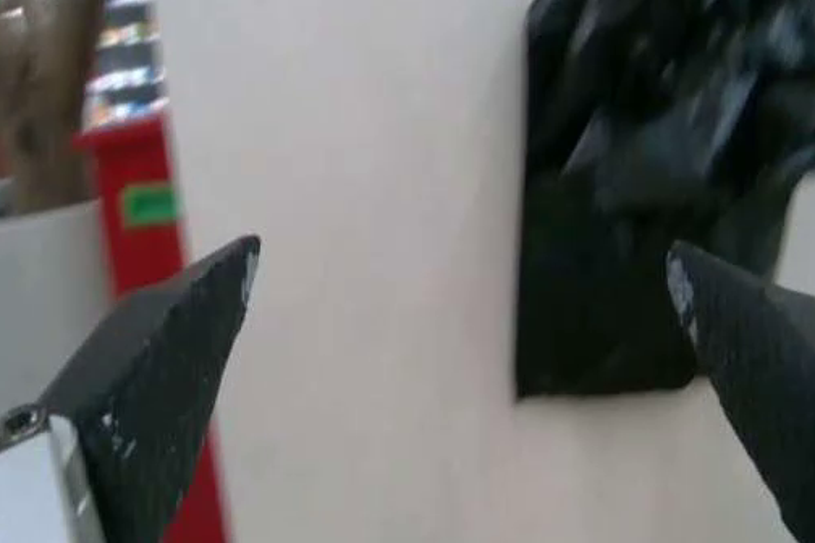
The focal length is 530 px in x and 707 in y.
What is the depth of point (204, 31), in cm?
54.7
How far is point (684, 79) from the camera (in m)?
0.515
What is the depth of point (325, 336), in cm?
63.3
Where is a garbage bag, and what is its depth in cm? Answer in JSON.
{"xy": [700, 58], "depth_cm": 50.8}
